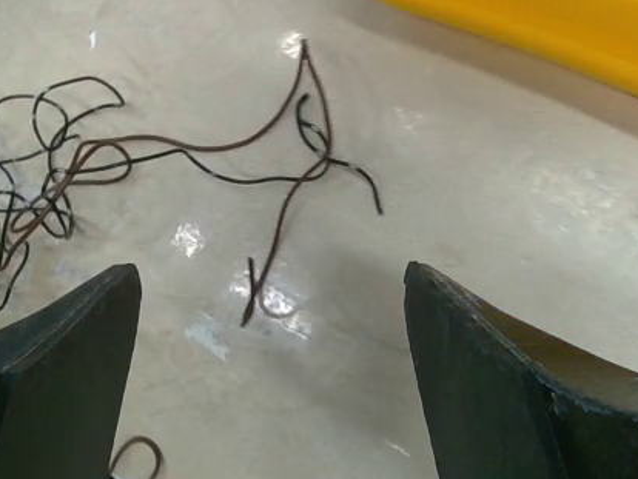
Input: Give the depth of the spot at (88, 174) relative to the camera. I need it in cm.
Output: 24.8 centimeters or so.
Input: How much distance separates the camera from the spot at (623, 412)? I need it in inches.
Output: Depth: 2.6 inches.
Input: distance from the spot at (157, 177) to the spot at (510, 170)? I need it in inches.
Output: Around 5.2 inches.
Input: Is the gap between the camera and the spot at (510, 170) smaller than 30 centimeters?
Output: Yep
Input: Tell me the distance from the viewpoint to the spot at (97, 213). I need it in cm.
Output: Its depth is about 24.6 centimeters.
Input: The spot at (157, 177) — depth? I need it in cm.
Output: The depth is 23.9 centimeters.
